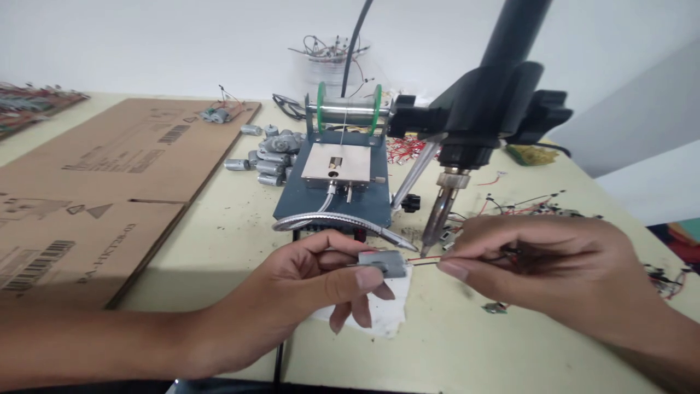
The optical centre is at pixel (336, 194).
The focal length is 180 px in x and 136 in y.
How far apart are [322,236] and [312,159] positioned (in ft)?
0.324

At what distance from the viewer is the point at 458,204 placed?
25.9 cm

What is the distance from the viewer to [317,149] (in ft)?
0.625

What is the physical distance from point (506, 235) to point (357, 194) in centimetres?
11.6

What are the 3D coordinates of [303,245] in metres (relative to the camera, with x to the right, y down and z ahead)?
(-0.027, 0.055, 0.145)

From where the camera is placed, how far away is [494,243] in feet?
0.348

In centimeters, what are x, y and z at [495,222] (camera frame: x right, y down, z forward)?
(9.7, 2.2, 11.0)

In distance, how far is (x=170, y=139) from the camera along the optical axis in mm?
330

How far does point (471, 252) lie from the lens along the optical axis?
110mm

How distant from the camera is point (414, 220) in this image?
241mm

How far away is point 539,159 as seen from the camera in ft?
0.979

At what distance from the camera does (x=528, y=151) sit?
0.301 m

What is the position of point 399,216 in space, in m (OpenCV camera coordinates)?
(0.084, 0.038, 0.245)

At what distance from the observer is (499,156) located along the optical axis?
32.3 centimetres
